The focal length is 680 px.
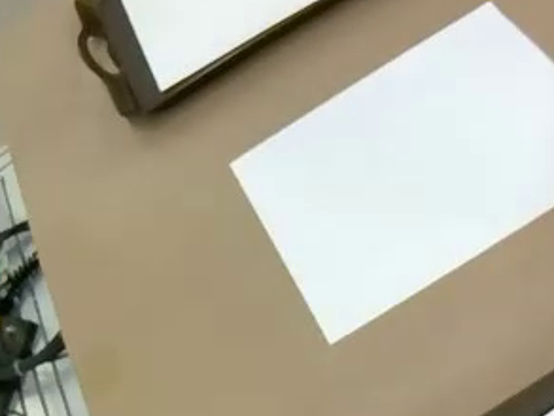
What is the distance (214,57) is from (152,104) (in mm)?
87

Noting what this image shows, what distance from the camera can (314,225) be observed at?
57.4 cm

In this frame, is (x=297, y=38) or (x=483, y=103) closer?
(x=483, y=103)

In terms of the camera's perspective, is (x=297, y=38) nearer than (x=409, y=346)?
No

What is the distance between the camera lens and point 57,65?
818 millimetres

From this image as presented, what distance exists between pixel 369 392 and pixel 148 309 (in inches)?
8.52

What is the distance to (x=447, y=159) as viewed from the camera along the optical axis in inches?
22.00

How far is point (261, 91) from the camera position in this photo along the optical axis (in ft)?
2.194

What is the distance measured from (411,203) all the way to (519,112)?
0.126 metres

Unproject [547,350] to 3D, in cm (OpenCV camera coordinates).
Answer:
(19.5, 9.8, 45.6)

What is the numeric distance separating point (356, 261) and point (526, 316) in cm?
14.3

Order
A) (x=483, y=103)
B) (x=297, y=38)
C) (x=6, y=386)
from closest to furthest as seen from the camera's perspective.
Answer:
(x=483, y=103)
(x=297, y=38)
(x=6, y=386)

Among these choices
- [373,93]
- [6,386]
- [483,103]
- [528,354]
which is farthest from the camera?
[6,386]

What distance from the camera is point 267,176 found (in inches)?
24.27

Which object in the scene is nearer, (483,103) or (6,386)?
(483,103)

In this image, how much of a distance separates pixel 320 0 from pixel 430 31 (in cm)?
11.4

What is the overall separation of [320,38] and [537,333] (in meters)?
0.363

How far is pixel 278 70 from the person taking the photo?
0.674 m

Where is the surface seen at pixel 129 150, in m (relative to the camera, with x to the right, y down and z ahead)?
(-0.152, -0.062, 0.698)

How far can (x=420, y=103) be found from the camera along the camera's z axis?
1.953 feet

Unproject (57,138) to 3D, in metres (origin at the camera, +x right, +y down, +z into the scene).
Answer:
(-0.249, -0.083, 0.750)

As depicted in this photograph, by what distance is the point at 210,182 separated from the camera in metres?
0.637

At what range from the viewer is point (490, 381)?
0.460 metres
